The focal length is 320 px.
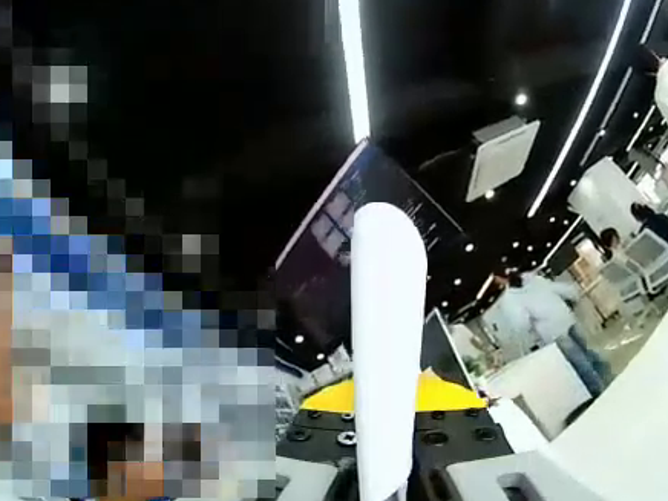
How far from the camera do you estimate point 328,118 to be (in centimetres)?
228.2

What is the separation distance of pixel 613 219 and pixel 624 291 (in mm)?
2898

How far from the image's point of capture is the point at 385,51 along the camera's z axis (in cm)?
197.2

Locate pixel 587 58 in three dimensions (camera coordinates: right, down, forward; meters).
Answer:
(2.866, -2.263, 2.377)

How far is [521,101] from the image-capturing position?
2.721 meters

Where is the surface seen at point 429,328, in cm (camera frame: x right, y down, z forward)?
(22.9, 19.4, 74.7)

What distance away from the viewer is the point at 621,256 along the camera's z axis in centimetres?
209.9

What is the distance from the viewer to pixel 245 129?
2.117 metres

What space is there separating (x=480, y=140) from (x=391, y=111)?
3.260 ft

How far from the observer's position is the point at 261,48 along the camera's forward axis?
5.492 ft

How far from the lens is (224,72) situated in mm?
1717

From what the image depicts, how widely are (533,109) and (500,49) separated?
3.633 ft

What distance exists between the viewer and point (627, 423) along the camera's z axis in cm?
26.3

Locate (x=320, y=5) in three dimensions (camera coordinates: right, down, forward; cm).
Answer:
(-15.3, -147.9, 155.3)

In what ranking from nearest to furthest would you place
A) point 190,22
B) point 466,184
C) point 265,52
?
point 190,22
point 265,52
point 466,184

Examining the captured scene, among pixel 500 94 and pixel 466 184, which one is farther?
pixel 466 184

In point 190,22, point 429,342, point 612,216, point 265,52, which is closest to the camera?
point 429,342

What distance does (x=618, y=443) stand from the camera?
0.242m

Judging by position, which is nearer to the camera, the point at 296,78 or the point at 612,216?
the point at 296,78

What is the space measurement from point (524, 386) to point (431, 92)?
236.3 centimetres

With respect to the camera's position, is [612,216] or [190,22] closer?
[190,22]

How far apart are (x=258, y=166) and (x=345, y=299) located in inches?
70.17

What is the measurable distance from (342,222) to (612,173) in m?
6.382
